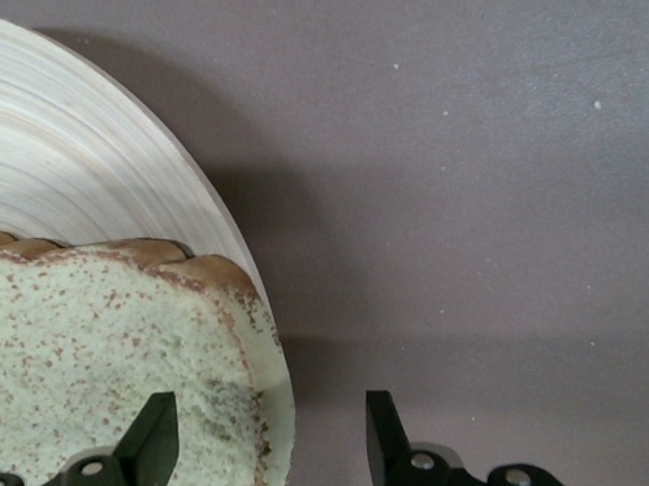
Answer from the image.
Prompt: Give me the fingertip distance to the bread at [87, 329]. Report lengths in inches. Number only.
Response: 3.0

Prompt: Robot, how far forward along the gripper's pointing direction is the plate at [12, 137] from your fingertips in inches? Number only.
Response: 1.7

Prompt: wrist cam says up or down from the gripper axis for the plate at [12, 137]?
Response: up

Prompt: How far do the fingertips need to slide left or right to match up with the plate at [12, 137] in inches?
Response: left: 4.1

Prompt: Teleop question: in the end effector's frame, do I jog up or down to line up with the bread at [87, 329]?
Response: up

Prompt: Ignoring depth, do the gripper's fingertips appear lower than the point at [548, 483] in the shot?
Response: no

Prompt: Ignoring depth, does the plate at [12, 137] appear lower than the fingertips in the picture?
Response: no

